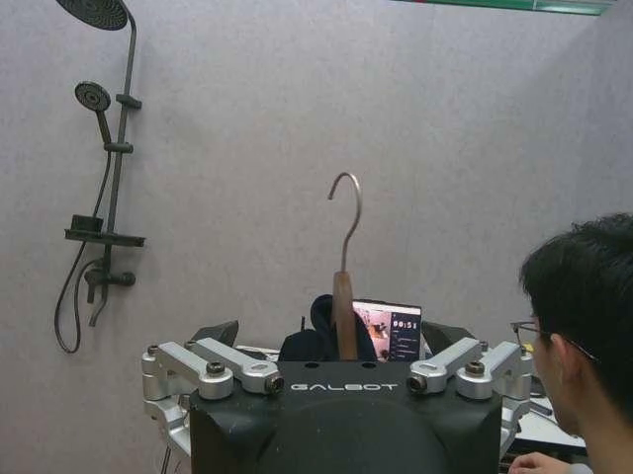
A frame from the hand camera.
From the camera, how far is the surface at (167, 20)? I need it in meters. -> 1.603 m.
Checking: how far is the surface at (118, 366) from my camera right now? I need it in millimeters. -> 1615 mm.
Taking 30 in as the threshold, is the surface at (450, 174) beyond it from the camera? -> Yes.
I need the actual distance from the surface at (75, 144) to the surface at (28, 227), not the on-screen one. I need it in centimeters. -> 40.9 cm.
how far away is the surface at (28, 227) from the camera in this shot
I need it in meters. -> 1.634 m.
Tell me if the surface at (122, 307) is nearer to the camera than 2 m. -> Yes.
